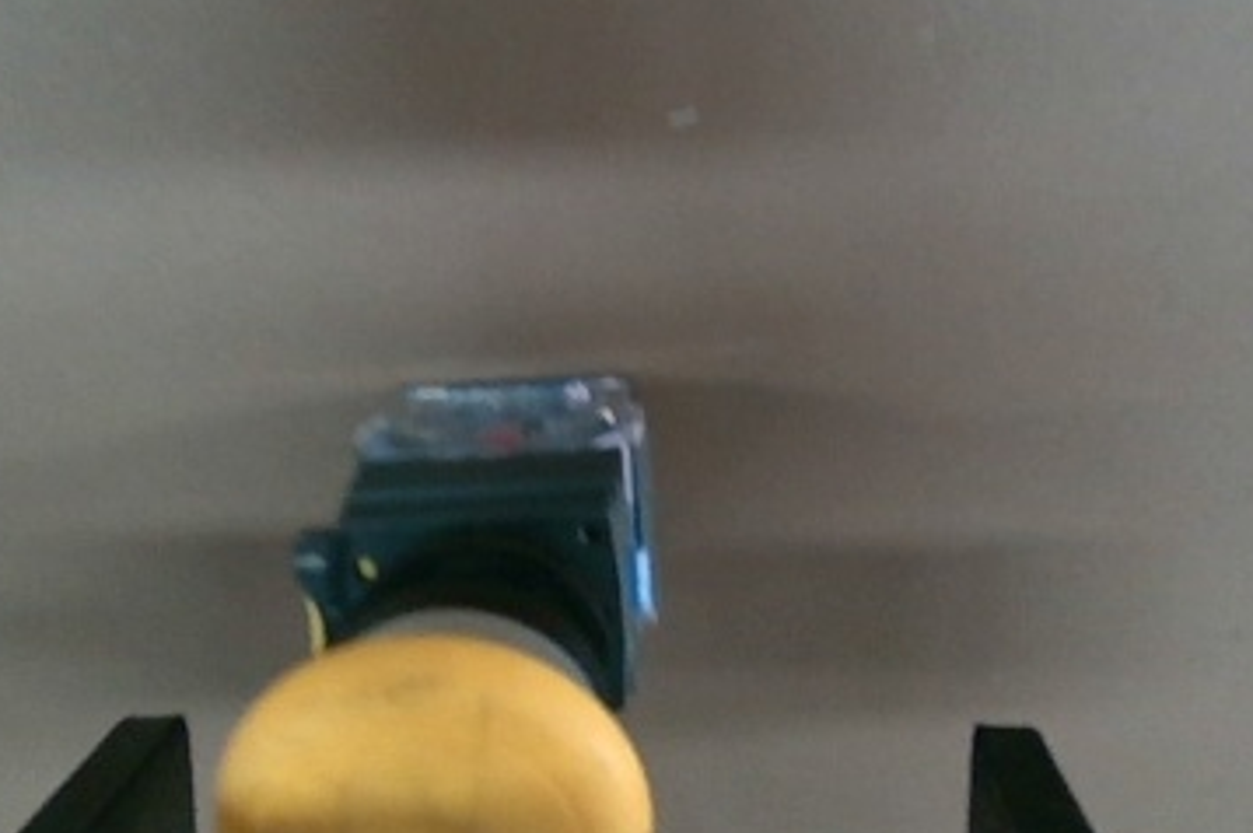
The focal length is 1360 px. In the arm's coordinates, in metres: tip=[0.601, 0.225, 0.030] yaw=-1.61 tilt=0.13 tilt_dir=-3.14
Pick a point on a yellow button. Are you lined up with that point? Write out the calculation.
Yellow button: at (432, 799)
Where the gripper would land: (595, 764)
Offset right in the picture ~ -0.011 m
Offset up in the picture ~ 0.026 m (as if seen from straight overhead; perspective puts the point's pixel below the landing spot)
Picture right, in the arm's axes = (cos(yaw), sin(yaw)) = (cos(-1.61), sin(-1.61)) = (-0.039, -0.999)
Picture up, in the arm's axes = (-sin(yaw), cos(yaw)) = (0.999, -0.039)
Move = offset right * picture right + offset up * picture up = -0.011 * (-0.039, -0.999) + 0.026 * (0.999, -0.039) = (0.026, 0.010) m
Target = tip + move = (0.601, 0.225) + (0.026, 0.010) = (0.627, 0.235) m
Length of the move = sqrt(0.026**2 + 0.010**2) = 0.028 m
Lined up (within 0.02 m)? 0.028 >= 0.02, so no
